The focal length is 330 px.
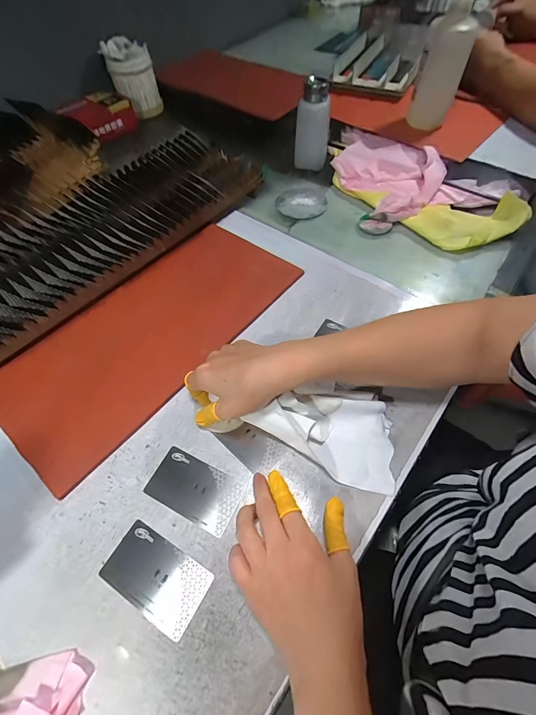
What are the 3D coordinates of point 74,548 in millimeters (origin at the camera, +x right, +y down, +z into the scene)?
(-173, 170, 295)

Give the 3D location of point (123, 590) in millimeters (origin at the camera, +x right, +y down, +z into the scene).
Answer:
(-121, 195, 277)

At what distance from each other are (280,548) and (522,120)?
0.822 metres

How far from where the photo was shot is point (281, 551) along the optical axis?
0.249 meters

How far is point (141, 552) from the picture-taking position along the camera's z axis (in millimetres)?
291

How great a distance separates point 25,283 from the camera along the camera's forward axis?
0.366 meters

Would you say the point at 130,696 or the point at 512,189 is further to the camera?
the point at 512,189

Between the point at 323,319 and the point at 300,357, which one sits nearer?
the point at 300,357

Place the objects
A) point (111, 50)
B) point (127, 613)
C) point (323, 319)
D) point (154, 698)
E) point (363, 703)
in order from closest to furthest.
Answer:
point (363, 703), point (154, 698), point (127, 613), point (323, 319), point (111, 50)

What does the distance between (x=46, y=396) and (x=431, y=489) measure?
18.16 inches

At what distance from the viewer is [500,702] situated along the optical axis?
0.147 m

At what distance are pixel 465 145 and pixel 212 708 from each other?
2.827 ft

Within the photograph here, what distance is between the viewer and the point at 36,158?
1.748 feet

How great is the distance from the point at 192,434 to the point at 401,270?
357 mm

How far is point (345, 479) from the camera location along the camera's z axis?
1.031 feet

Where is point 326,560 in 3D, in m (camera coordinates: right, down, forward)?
(0.044, 0.153, 0.249)

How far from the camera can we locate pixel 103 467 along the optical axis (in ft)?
1.087

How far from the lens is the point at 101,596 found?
274 millimetres

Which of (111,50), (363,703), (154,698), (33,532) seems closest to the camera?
(363,703)

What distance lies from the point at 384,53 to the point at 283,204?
53.5 cm

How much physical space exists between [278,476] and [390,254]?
14.37 inches

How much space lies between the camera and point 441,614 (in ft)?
0.769

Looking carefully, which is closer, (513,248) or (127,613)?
(127,613)
